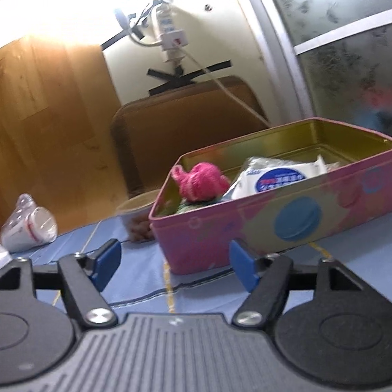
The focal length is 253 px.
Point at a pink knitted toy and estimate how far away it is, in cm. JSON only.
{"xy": [198, 182], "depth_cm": 34.8}
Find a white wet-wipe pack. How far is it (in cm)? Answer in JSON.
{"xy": [276, 176], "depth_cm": 27.9}
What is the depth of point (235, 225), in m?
0.232
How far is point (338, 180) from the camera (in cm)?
20.2
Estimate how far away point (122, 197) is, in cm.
63.6
